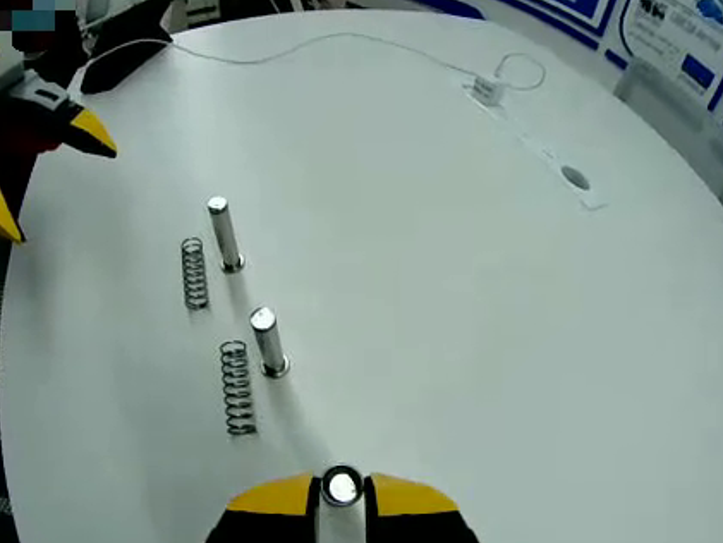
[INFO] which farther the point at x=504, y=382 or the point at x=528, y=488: the point at x=504, y=382
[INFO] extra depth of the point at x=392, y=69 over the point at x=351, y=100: 7.6 centimetres
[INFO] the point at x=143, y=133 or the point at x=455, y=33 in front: the point at x=143, y=133
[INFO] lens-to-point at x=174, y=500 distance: 14.6 centimetres
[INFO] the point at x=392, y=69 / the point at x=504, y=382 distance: 45.3 centimetres
